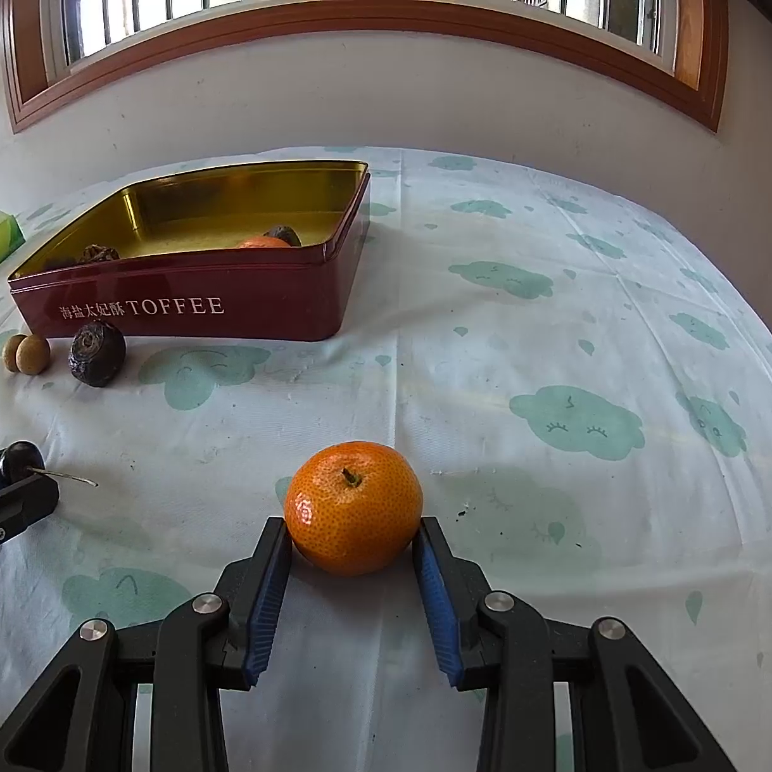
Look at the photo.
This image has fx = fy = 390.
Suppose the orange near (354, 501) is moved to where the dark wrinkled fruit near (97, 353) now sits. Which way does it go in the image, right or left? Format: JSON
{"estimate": "left"}
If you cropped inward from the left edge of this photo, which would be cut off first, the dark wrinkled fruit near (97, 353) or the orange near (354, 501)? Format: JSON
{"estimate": "the dark wrinkled fruit"}
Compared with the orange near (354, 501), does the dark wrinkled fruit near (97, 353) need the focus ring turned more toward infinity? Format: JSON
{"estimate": "yes"}
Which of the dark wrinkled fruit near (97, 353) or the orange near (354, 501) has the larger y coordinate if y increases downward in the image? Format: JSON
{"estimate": "the orange"}
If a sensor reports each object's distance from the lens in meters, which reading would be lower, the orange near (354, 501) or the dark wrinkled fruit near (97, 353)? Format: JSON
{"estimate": "the orange"}
